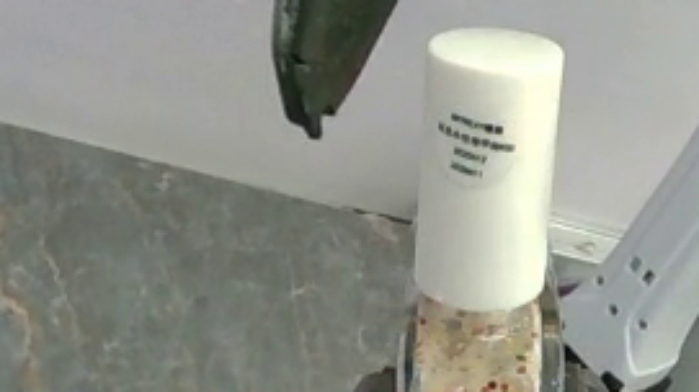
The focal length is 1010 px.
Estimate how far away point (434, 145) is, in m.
0.12
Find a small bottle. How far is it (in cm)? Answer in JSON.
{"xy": [481, 362], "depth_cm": 12.1}
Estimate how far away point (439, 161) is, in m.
0.11
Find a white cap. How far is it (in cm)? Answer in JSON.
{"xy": [493, 78], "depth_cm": 10.8}
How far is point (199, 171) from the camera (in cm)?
79.9
